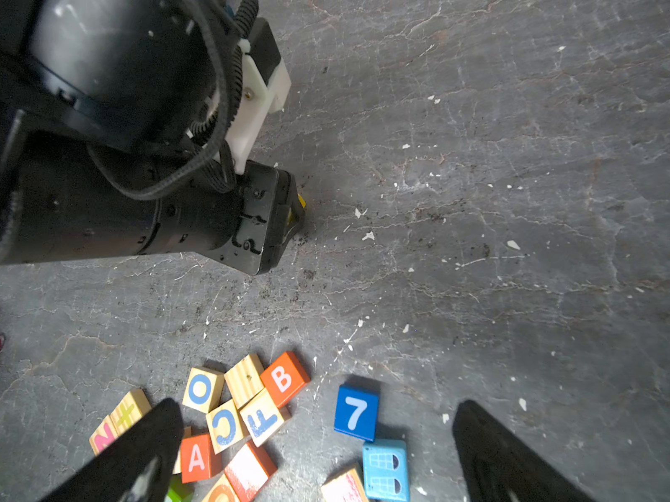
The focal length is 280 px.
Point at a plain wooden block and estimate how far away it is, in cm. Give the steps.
Pixel: (243, 377)
Endpoints: (230, 392), (262, 367)
Apparent span = sqrt((262 - 230)**2 + (392 - 367)**2) = 41 px
Actual span ~ 3.4 cm
Depth = focal length * actual span / apparent span = 280 * 3.4 / 41 = 23.2 cm
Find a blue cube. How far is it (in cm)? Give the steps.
Pixel: (385, 471)
Endpoints: (364, 472), (407, 469)
Apparent span = sqrt((407 - 364)**2 + (472 - 469)**2) = 43 px
Actual span ~ 2.9 cm
Depth = focal length * actual span / apparent span = 280 * 2.9 / 43 = 18.9 cm
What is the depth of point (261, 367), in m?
0.25
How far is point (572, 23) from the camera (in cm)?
25.1
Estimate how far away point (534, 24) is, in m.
0.26
